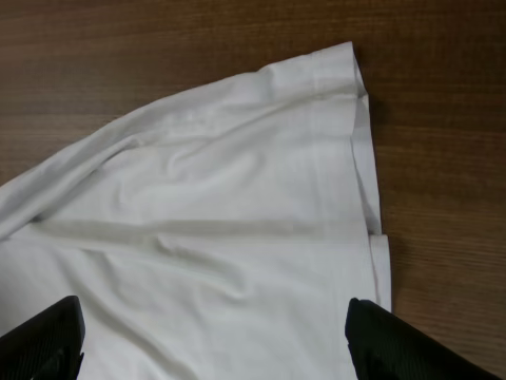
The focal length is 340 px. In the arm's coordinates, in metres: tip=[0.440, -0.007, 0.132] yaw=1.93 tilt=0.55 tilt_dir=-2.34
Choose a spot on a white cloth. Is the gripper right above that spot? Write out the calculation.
White cloth: at (196, 220)
Going straight down, the gripper lands at: (276, 254)
Gap right in the image ≈ -0.058 m
Gap up in the image ≈ 0.023 m
Image right, in the arm's axes = (cos(yaw), sin(yaw)) = (cos(1.93), sin(1.93)) = (-0.352, 0.936)
Image up, in the arm's axes = (-sin(yaw), cos(yaw)) = (-0.936, -0.352)
Move = gap right * image right + gap up * image up = -0.058 * (-0.352, 0.936) + 0.023 * (-0.936, -0.352) = (-0.001, -0.062) m
Target = tip + move = (0.440, -0.007) + (-0.001, -0.062) = (0.439, -0.069) m
Length of the move = sqrt((-0.001)^2 + (-0.062)^2) = 0.062 m
Lined up (within 0.02 m)? 0.062 >= 0.02, so no
